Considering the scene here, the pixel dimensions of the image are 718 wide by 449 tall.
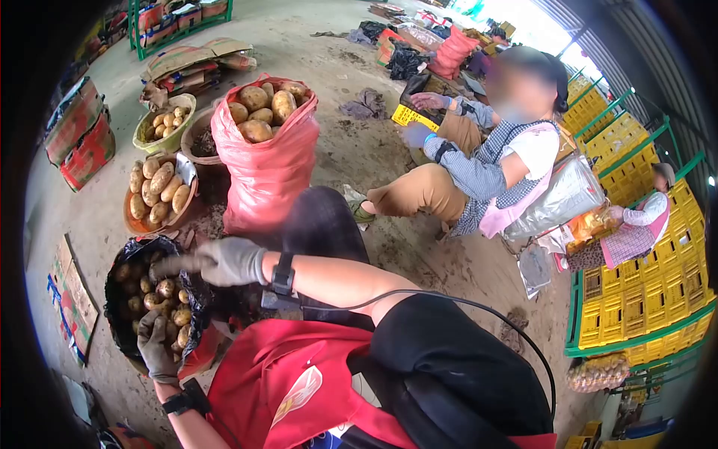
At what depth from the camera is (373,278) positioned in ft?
1.150

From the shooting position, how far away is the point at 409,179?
60.7 centimetres

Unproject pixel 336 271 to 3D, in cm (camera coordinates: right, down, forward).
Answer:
(-5.8, 5.3, 34.9)

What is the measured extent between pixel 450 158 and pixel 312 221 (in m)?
0.425

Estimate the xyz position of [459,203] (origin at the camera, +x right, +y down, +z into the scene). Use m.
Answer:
(0.282, -0.111, 0.715)

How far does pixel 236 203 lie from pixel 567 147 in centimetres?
154.9

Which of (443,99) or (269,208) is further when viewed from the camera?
(443,99)

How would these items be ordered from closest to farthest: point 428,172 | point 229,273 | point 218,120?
point 229,273, point 218,120, point 428,172

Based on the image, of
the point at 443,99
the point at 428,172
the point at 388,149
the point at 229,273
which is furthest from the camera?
the point at 388,149

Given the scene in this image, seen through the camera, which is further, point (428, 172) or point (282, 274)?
point (428, 172)

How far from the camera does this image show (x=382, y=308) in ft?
1.042

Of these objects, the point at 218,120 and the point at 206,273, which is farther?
the point at 218,120

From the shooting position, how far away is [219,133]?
1.296ft

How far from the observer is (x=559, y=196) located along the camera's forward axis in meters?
0.985

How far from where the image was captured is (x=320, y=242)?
45.7cm

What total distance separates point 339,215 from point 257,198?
0.361 m

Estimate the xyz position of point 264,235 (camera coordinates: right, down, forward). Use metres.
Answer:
(-0.383, -0.004, 0.744)

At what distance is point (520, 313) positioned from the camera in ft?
3.740

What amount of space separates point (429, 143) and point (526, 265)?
119.5 centimetres

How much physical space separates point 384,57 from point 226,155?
1.839m

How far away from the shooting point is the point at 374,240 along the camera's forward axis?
1.001 metres

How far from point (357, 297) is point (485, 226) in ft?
2.408

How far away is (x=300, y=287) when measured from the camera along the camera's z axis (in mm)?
353
